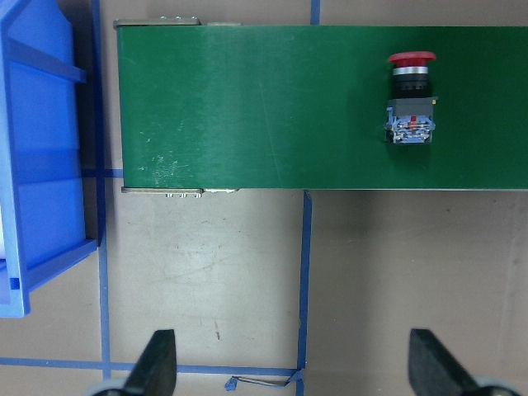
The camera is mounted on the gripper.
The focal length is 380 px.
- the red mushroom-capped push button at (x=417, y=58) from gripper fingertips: 28.8 centimeters
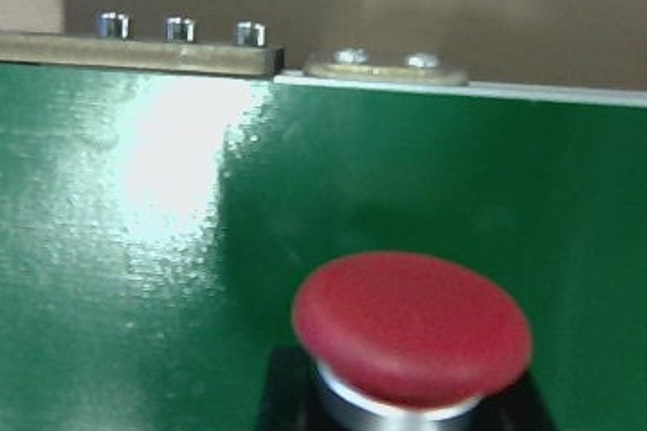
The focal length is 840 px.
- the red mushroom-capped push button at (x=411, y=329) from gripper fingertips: 4.3 centimeters
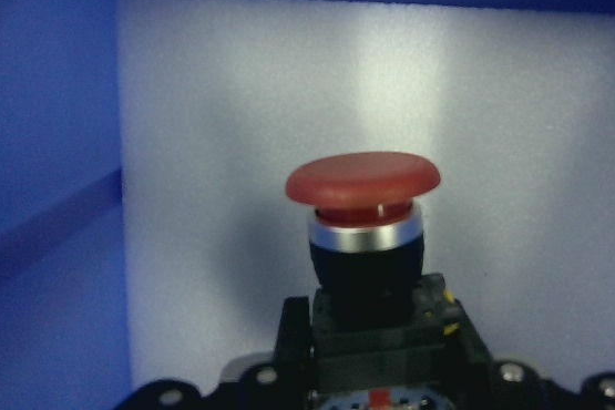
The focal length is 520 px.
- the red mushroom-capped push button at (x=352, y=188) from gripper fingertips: 5.5 centimeters
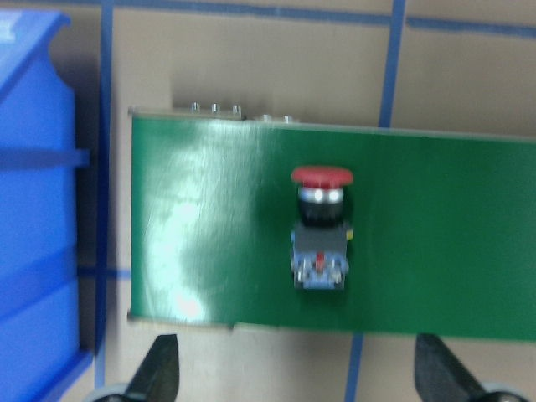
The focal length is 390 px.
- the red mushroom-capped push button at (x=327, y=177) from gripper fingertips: 13.0 centimeters
